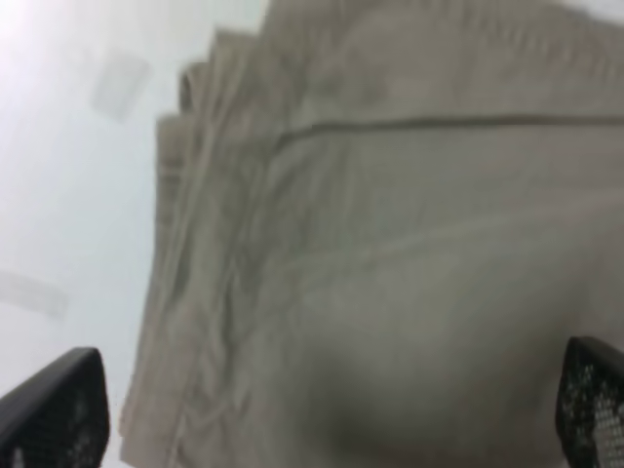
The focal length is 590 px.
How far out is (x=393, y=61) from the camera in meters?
0.28

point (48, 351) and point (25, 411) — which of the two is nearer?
point (25, 411)

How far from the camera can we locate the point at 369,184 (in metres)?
0.28

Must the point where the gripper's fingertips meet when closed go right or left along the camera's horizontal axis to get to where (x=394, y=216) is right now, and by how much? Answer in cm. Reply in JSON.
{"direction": "right", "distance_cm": 3.6}

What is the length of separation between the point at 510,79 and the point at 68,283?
231mm

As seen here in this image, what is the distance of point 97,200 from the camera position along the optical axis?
0.900 feet

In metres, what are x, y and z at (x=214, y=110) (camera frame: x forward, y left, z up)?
(0.272, 0.044, 0.059)

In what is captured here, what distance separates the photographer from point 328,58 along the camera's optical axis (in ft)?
0.90

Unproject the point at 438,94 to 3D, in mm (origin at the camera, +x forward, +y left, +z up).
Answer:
(280, -61, 68)

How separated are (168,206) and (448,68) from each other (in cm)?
14.8

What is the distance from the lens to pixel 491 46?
28.2cm

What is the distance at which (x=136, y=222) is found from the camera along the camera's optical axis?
0.912 feet

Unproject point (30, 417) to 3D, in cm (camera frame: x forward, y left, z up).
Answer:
(9.1, 4.3, -2.7)

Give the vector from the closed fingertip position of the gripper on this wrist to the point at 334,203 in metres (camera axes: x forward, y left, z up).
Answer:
(0.158, -0.007, 0.047)

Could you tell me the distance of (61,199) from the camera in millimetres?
272

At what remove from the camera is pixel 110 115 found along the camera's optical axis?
27.0cm

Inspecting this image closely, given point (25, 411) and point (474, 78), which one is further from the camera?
point (474, 78)

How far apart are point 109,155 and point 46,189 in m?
0.03

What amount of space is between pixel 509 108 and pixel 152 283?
0.19 meters

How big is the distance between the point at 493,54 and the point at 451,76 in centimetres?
2.3

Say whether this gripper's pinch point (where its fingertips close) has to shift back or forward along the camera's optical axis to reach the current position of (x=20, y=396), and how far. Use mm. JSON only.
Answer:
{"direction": "back", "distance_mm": 23}

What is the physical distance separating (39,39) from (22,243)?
3.60 inches

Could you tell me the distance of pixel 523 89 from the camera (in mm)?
287

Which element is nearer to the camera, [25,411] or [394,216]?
[25,411]

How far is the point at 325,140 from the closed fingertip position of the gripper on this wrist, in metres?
0.17
